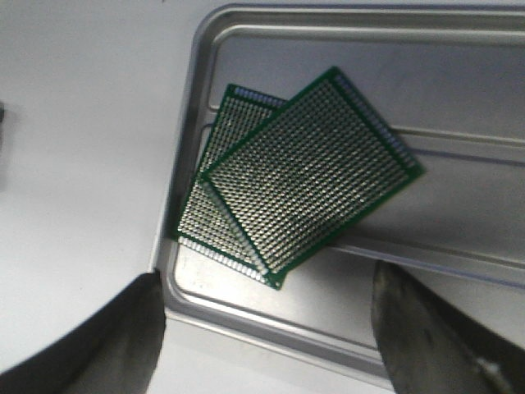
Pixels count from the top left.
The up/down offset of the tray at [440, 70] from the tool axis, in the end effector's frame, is 2.3 inches up.
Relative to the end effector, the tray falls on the right.
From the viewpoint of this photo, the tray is 6.5 inches away.
